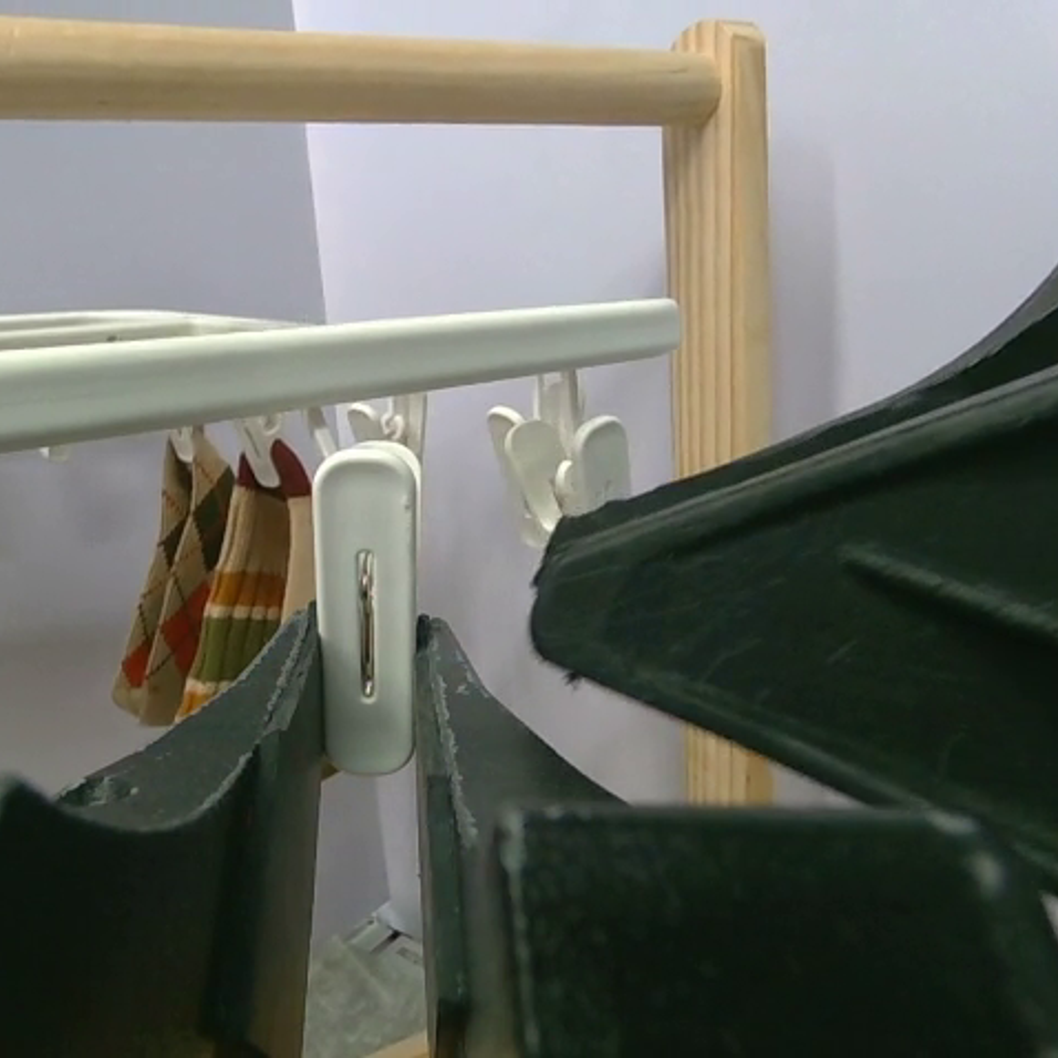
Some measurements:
(1) Roughly how long would you say the white clip @ (366, 483) is?
[1] 0.17 m
[2] 0.09 m
[3] 0.05 m
[4] 0.30 m
Solution: 3
(2) Is the width of the white clip @ (366, 483) above 0.036 m?
[1] No
[2] Yes
Solution: 1
